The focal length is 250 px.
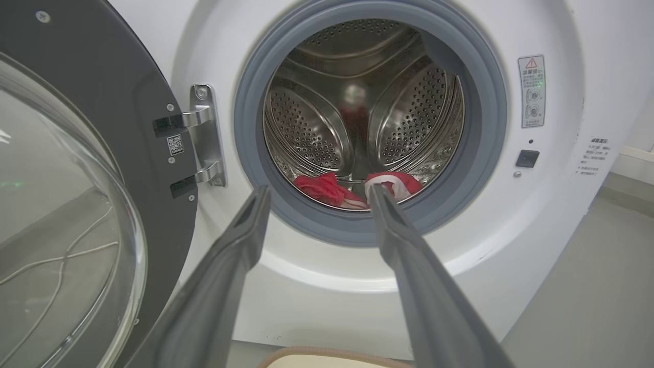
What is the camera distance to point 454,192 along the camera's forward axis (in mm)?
350

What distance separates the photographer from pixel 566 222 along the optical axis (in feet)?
1.089

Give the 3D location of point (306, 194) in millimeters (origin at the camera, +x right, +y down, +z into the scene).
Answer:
(-35, 34, 485)

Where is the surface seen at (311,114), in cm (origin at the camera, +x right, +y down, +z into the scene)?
(-3.8, -17.4, 70.6)

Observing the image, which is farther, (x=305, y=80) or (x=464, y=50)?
(x=305, y=80)

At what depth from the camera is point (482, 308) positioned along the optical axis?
0.425 metres

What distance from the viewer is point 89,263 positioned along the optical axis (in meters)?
0.241

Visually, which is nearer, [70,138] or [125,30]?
[70,138]

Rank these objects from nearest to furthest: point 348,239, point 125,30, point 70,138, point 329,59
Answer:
point 70,138
point 125,30
point 348,239
point 329,59

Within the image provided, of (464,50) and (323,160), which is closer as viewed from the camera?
(464,50)

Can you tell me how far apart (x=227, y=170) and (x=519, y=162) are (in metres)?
0.396

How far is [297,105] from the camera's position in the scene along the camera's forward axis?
0.695 m

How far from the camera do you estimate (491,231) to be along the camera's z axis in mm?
368

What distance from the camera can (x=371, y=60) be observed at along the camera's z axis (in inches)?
24.73

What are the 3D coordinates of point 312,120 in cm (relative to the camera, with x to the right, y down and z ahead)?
(-3.6, -16.0, 71.4)

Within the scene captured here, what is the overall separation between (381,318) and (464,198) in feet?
0.886

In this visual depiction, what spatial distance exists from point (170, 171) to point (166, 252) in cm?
10.1

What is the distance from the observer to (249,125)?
33.3 cm

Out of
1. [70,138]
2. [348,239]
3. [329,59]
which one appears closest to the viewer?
[70,138]

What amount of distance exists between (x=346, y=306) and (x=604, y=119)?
1.464ft

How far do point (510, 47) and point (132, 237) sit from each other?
401 millimetres

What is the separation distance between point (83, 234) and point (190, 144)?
13.4cm

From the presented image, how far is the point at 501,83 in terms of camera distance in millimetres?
279
